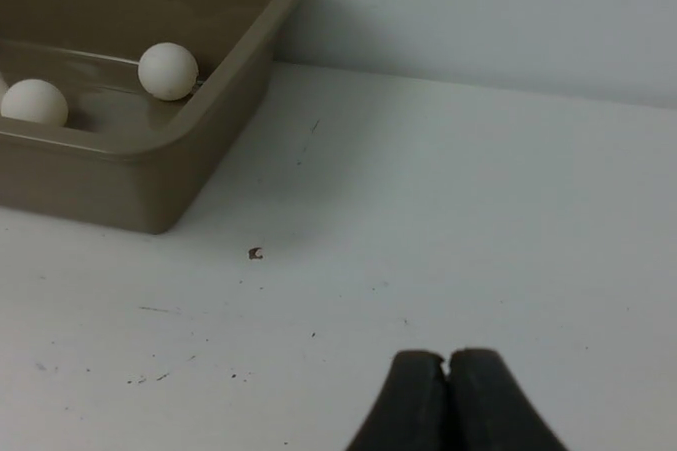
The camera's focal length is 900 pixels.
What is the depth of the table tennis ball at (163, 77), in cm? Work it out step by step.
Real span ≈ 3.9 cm
Opposite edges: (154, 96), (179, 46)
Span in pixels = sqrt((179 - 154)^2 + (96 - 46)^2) = 56 px
Distance = focal length * real span / span in pixels = 900 * 3.9 / 56 = 62.7 cm
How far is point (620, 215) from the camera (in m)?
0.560
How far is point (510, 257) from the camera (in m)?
0.530
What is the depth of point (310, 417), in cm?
44.1
